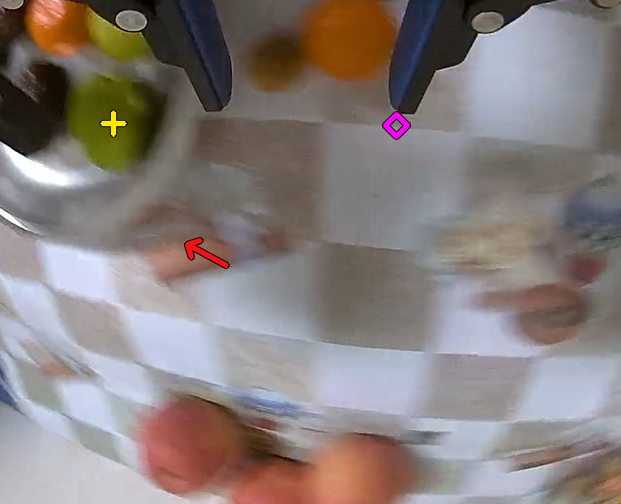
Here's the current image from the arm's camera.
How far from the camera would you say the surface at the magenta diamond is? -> Approx. 18.2 centimeters.
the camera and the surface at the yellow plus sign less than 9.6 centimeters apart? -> No.
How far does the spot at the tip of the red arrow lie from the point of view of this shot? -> Approx. 23.3 centimeters.
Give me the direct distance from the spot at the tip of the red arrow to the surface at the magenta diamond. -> Approx. 13.0 centimeters.
